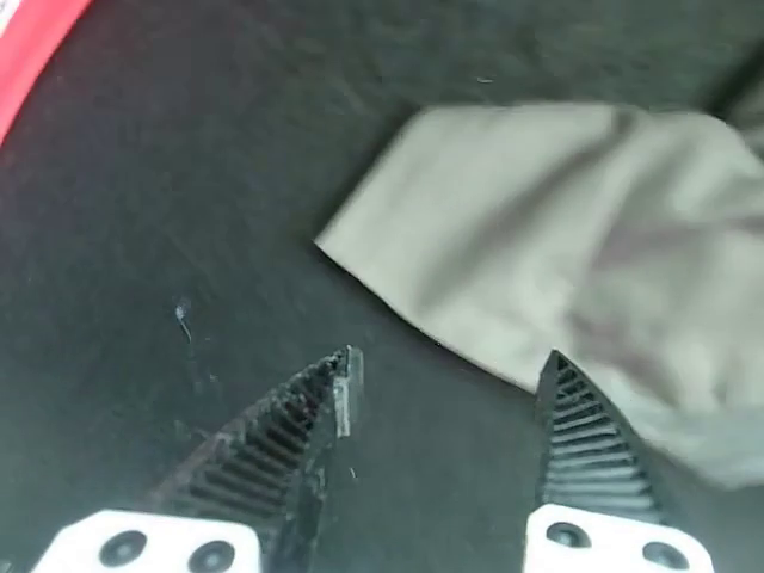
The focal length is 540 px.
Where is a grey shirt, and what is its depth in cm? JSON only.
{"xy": [562, 228], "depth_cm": 22.1}
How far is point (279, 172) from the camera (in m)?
0.223
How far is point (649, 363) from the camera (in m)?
0.228
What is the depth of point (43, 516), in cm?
25.5
